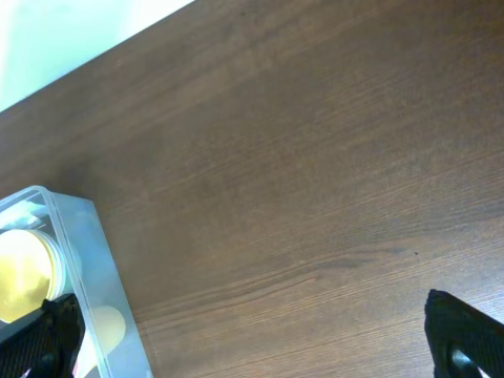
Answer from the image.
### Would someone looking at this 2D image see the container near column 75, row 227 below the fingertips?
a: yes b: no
b

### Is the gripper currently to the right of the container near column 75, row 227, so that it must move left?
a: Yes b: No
a

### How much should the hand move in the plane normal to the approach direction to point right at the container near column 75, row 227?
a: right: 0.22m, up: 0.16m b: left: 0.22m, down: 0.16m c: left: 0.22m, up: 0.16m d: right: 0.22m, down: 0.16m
b

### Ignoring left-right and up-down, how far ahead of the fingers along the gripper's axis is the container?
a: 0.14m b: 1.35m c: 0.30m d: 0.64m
c

